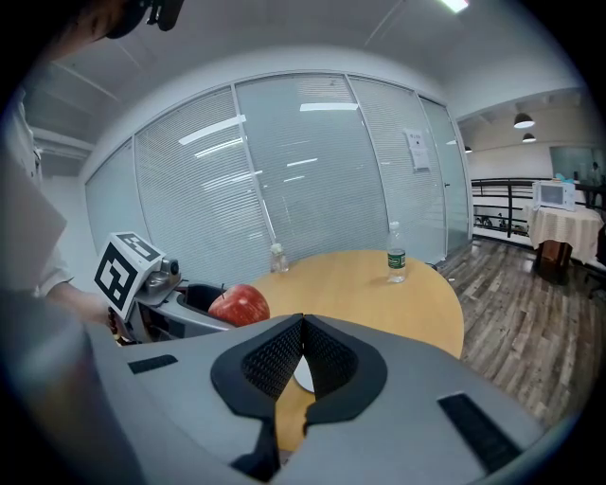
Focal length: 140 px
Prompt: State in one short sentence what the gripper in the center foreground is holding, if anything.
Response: The gripper in the center foreground does not appear to be holding anything.

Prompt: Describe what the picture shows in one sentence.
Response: A wide-angle view from a gripper shows a round wooden table with two clear bottles, a red apple by a second gripper device with a black-and-white marker cube, and glass partitions with blinds behind.

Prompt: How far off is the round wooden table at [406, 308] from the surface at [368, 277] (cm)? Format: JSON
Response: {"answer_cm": 23.3}

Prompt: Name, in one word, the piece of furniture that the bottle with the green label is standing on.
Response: Table

